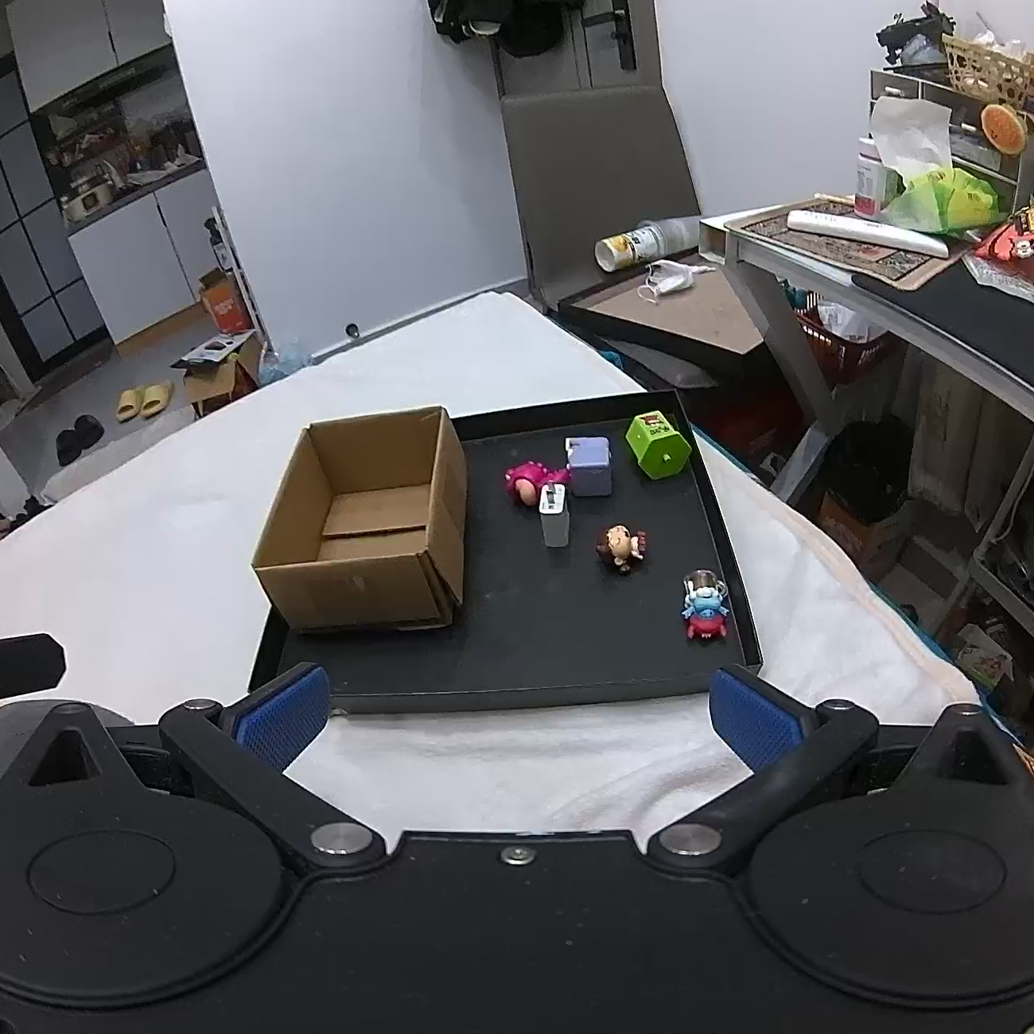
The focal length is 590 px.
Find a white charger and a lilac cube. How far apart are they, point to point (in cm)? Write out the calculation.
White charger: at (554, 517), depth ≈ 53.7 cm
Lilac cube: at (588, 465), depth ≈ 57.3 cm
Difference across the image ≈ 6.2 cm
Depth difference = 57.3 − 53.7 = 3.6 cm
Total distance = √(difference across the image² + depth difference²) = √(6.2² + 3.6²) = 7.2 cm
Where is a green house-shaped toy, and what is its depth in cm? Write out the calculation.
Pixel: (656, 445)
Opposite edges: (643, 413), (674, 476)
Size in the image = √((674 − 643)² + (476 − 413)²) = 70 px
Real size ≈ 7.2 cm
Distance = focal length × real size ÷ size in the image = 590 × 7.2 ÷ 70 = 60.7 cm
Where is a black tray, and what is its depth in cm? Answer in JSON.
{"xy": [501, 684], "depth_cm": 46.9}
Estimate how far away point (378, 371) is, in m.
0.87
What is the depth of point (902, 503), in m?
0.79
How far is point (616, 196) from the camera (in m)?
1.03
